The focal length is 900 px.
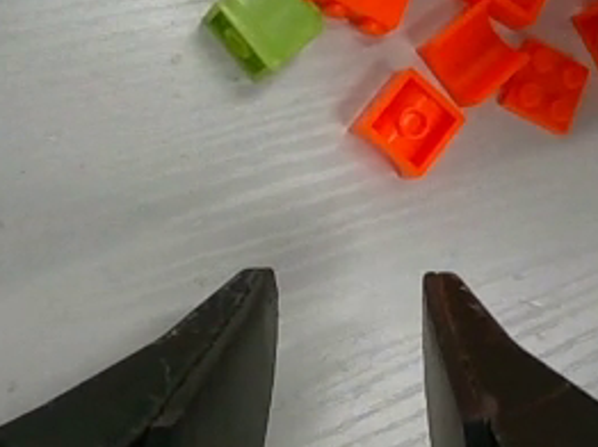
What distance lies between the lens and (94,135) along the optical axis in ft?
0.552

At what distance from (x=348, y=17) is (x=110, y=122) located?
0.050m

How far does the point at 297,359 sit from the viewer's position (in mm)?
179

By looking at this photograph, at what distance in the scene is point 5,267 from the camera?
0.543 feet

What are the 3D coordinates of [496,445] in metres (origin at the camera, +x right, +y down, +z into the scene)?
(0.017, 0.019, 0.077)

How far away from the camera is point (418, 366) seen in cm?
18.5

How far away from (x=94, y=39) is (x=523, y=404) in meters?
0.112

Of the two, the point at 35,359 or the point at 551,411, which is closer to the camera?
the point at 551,411

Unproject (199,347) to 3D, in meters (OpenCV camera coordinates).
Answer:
(-0.012, 0.015, 0.109)

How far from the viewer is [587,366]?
0.194 m

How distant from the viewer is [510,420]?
0.084 m

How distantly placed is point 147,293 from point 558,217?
88 millimetres

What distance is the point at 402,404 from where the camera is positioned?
18.4 cm

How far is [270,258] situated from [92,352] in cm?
3.7

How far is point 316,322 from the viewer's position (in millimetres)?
179

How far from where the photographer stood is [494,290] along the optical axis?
188 millimetres

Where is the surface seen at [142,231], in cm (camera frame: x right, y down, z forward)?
(-2.9, 0.1, 17.1)

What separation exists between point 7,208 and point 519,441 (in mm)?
115

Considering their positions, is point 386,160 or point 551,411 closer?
point 551,411

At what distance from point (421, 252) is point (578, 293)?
0.127 feet
